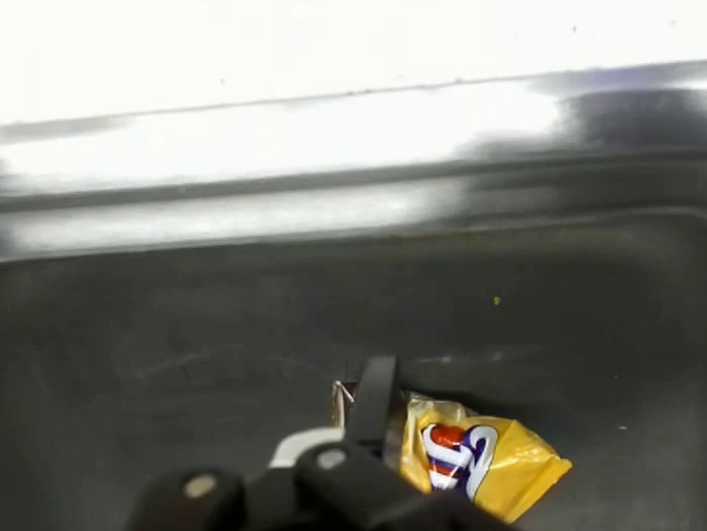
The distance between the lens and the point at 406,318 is 14.1 inches.
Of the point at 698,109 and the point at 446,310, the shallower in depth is the point at 698,109.
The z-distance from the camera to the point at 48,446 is 16.2 inches.
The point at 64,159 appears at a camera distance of 9.0 inches.
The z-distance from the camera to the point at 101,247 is 9.7 inches.
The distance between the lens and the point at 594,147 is 7.8 inches.
